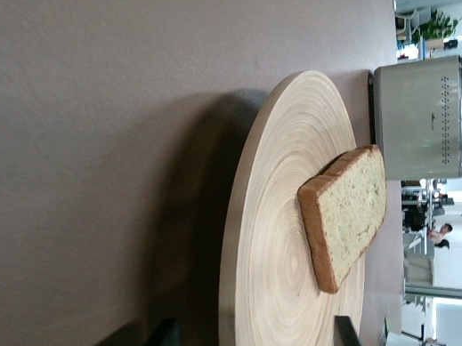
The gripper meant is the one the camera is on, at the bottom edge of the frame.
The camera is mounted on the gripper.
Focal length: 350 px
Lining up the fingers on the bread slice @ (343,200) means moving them 69 mm right and 48 mm up.
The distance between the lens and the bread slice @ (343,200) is 322 mm.
